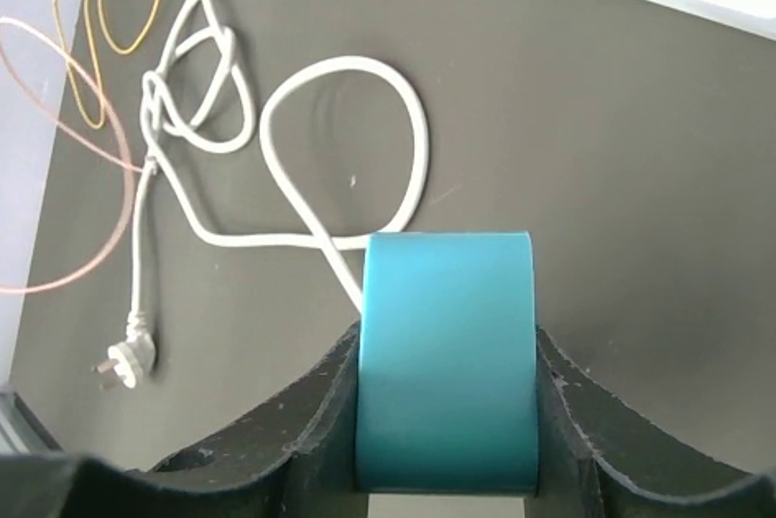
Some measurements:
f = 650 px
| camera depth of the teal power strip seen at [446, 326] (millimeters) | 112 |
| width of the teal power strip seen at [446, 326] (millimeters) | 32 |
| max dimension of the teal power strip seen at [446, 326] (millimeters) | 45 |
